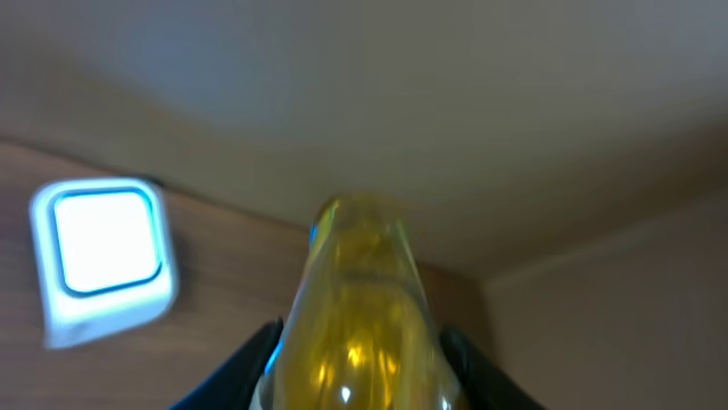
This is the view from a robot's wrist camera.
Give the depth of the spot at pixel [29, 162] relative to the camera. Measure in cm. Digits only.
36.2
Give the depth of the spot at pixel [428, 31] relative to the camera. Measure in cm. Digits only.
29.3
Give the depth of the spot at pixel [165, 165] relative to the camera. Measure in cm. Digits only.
41.6
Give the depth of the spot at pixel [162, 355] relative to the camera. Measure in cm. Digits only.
35.8
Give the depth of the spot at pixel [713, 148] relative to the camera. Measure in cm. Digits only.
45.9
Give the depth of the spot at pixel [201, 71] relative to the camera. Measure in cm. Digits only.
31.1
